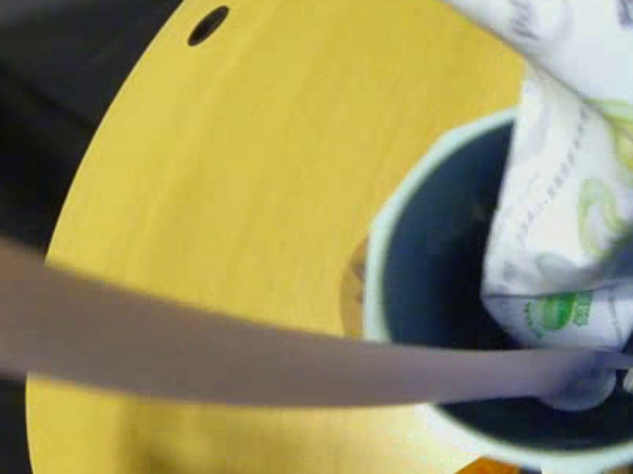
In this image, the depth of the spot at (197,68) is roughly 45.2 centimeters.
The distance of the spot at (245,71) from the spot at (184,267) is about 17.4 centimeters.
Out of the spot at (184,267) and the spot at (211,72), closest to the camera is the spot at (184,267).
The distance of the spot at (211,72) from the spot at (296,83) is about 13.1 centimeters.
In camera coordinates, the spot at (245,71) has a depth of 39.0 centimeters.
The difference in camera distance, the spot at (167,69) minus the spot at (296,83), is 16.2 centimeters.
